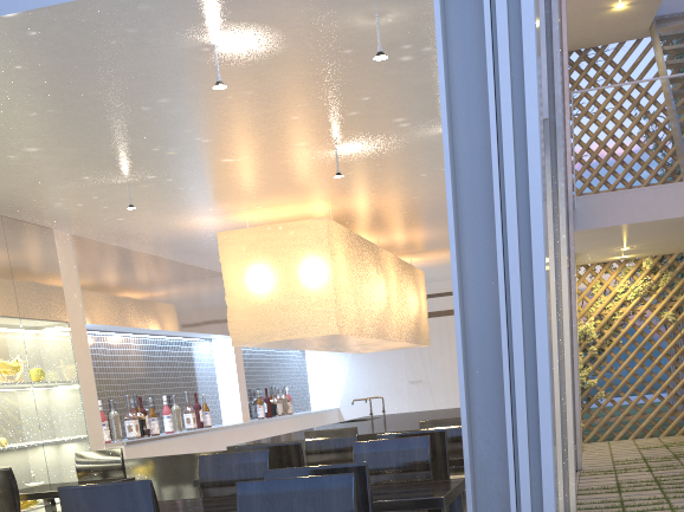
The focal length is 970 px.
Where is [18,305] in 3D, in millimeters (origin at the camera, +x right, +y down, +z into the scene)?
(-1140, 172, 3683)

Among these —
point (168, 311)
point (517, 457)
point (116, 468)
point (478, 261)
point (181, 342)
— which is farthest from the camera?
point (181, 342)

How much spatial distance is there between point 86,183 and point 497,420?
195 centimetres

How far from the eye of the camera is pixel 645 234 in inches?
238

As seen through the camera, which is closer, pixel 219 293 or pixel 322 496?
pixel 322 496

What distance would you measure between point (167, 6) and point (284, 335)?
2034mm

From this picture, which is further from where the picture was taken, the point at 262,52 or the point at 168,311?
the point at 168,311

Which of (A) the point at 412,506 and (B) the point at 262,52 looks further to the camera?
(B) the point at 262,52

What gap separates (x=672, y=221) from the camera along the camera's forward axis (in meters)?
5.61

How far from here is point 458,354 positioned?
70.6 inches

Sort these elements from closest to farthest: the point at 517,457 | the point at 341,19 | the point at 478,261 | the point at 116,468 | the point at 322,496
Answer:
1. the point at 322,496
2. the point at 517,457
3. the point at 478,261
4. the point at 341,19
5. the point at 116,468

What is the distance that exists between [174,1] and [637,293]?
5.83 meters

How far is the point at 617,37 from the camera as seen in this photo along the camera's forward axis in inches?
289

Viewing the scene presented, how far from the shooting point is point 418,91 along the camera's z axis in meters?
2.77

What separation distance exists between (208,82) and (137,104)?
215 millimetres

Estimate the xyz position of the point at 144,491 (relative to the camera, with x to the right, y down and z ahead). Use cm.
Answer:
(-37, 41, 179)

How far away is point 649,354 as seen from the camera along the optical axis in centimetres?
724

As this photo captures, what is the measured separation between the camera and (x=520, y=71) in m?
1.84

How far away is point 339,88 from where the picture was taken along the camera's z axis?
2.67m

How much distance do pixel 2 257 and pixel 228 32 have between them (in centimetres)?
176

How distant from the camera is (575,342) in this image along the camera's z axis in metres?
5.35

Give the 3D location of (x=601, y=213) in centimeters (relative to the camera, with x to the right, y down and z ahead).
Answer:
(135, -20, 556)

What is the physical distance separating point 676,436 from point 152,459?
4.40 m
